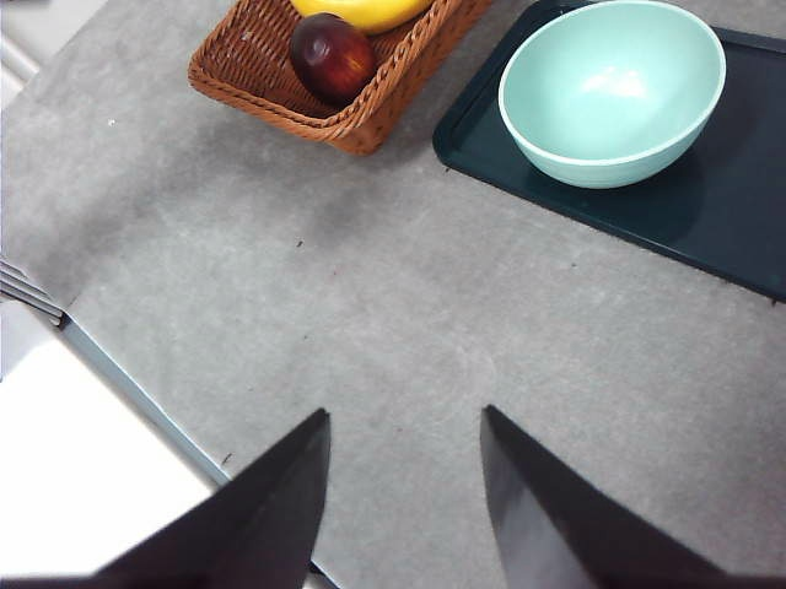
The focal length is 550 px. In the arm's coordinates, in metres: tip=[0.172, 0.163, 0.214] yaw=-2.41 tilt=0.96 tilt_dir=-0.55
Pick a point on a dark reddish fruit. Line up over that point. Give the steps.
Dark reddish fruit: pixel (332, 55)
Going straight down, the gripper lands at: (545, 533)
Offset right in the picture ≈ -0.100 m
Offset up in the picture ≈ 0.311 m
Picture right, in the arm's axes = (cos(yaw), sin(yaw)) = (cos(-2.41), sin(-2.41)) = (-0.744, -0.668)
Picture up, in the arm's axes = (-sin(yaw), cos(yaw)) = (0.668, -0.744)
Move = offset right · picture right + offset up · picture up = -0.100 · (-0.744, -0.668) + 0.311 · (0.668, -0.744) = (0.282, -0.165) m
Target = tip + move = (0.172, 0.163) + (0.282, -0.165) = (0.454, -0.002) m
Distance to move = √(0.282² + (-0.165)²) = 0.327 m
Lined up before the move (within 0.02 m)? 0.327 ≥ 0.02, so no
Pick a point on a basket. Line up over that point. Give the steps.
Basket: pixel (238, 66)
Going straight down, the gripper lands at: (545, 533)
Offset right in the picture ≈ -0.200 m
Offset up in the picture ≈ 0.365 m
Picture right, in the arm's axes = (cos(yaw), sin(yaw)) = (cos(-2.41), sin(-2.41)) = (-0.744, -0.668)
Picture up, in the arm's axes = (-sin(yaw), cos(yaw)) = (0.668, -0.744)
Move = offset right · picture right + offset up · picture up = -0.200 · (-0.744, -0.668) + 0.365 · (0.668, -0.744) = (0.393, -0.138) m
Target = tip + move = (0.172, 0.163) + (0.393, -0.138) = (0.565, 0.025) m
Distance to move = √(0.393² + (-0.138)²) = 0.417 m
Lined up before the move (within 0.02 m)? 0.417 ≥ 0.02, so no
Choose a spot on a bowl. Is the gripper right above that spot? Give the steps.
Bowl: pixel (612, 88)
Going straight down, the gripper lands at: (545, 533)
Offset right in the picture ≈ 0.079 m
Offset up in the picture ≈ 0.263 m
Picture right, in the arm's axes = (cos(yaw), sin(yaw)) = (cos(-2.41), sin(-2.41)) = (-0.744, -0.668)
Picture up, in the arm's axes = (-sin(yaw), cos(yaw)) = (0.668, -0.744)
Move = offset right · picture right + offset up · picture up = 0.079 · (-0.744, -0.668) + 0.263 · (0.668, -0.744) = (0.117, -0.248) m
Target = tip + move = (0.172, 0.163) + (0.117, -0.248) = (0.289, -0.085) m
Distance to move = √(0.117² + (-0.248)²) = 0.274 m
Lined up (within 0.02 m)? 0.274 ≥ 0.02, so no
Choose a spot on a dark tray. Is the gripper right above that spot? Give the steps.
Dark tray: pixel (710, 214)
Going straight down, the gripper lands at: (545, 533)
Offset right in the picture ≈ 0.114 m
Offset up in the picture ≈ 0.163 m
Picture right, in the arm's axes = (cos(yaw), sin(yaw)) = (cos(-2.41), sin(-2.41)) = (-0.744, -0.668)
Picture up, in the arm's axes = (-sin(yaw), cos(yaw)) = (0.668, -0.744)
Move = offset right · picture right + offset up · picture up = 0.114 · (-0.744, -0.668) + 0.163 · (0.668, -0.744) = (0.024, -0.197) m
Target = tip + move = (0.172, 0.163) + (0.024, -0.197) = (0.196, -0.034) m
Distance to move = √(0.024² + (-0.197)²) = 0.198 m
Lined up (within 0.02 m)? 0.198 ≥ 0.02, so no
